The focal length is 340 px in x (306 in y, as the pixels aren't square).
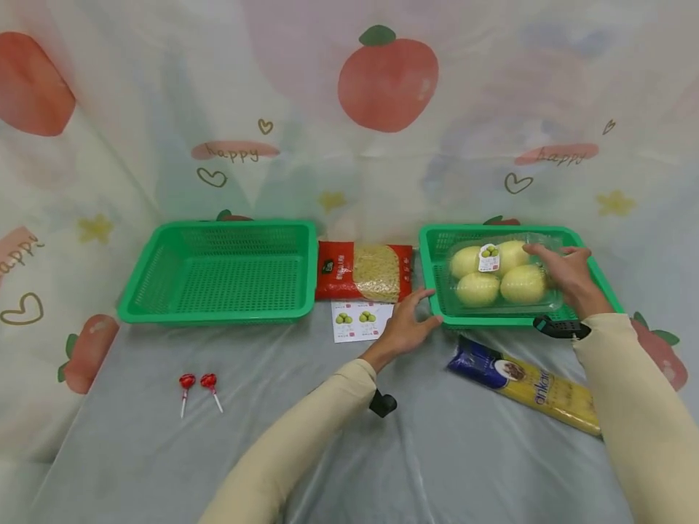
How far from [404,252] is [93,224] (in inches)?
24.80

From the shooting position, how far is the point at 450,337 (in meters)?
0.676

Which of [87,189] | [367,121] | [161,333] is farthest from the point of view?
[161,333]

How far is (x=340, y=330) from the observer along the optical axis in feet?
2.259

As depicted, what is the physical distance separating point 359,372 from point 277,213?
0.461 m

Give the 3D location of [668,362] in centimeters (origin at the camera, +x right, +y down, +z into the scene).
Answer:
(53.4, 18.7, 56.3)

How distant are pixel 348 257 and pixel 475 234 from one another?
285 mm

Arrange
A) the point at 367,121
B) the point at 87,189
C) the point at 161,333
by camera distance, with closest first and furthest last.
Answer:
the point at 367,121 → the point at 87,189 → the point at 161,333

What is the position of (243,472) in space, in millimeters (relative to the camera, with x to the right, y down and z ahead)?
(-103, 229, 332)

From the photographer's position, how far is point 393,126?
1.873ft

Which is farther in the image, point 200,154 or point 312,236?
point 312,236

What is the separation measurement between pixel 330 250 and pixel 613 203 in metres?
0.607

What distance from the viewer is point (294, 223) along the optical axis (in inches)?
29.37

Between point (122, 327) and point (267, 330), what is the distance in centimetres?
28.7

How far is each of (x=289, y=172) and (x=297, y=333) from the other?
1.172 feet

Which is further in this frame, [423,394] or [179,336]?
[179,336]

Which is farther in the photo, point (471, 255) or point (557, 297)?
point (471, 255)

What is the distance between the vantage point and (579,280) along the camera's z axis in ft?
1.665

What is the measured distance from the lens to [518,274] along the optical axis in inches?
22.90

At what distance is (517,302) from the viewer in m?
0.605

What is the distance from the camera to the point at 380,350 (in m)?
0.503

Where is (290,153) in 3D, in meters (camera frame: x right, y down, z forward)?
(-0.108, -0.221, 0.619)

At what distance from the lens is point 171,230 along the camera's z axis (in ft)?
2.429
